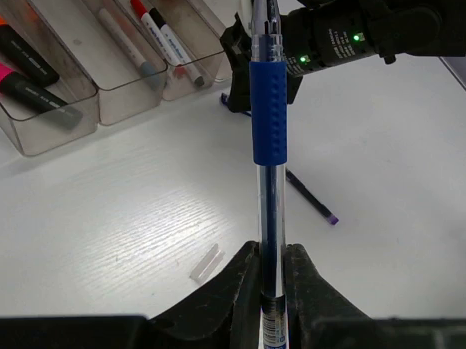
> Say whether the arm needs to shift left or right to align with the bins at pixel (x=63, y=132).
left
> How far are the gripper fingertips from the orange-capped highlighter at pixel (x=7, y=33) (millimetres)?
421 millimetres
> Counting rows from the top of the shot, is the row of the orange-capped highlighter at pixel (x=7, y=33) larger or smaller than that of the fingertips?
smaller
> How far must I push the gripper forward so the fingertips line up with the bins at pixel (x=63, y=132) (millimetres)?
207 millimetres
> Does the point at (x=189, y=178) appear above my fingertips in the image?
yes
